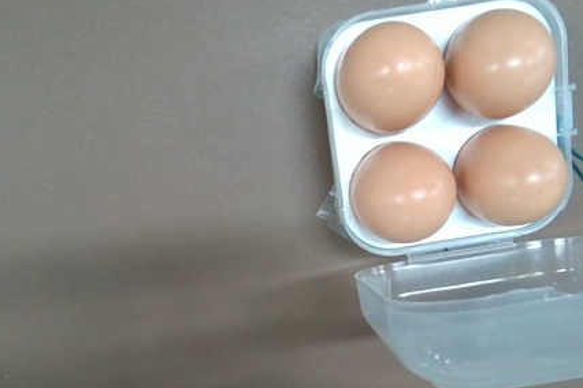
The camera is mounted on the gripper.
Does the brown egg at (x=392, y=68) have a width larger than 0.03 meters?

Yes.

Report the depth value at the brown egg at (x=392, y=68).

0.20 meters.

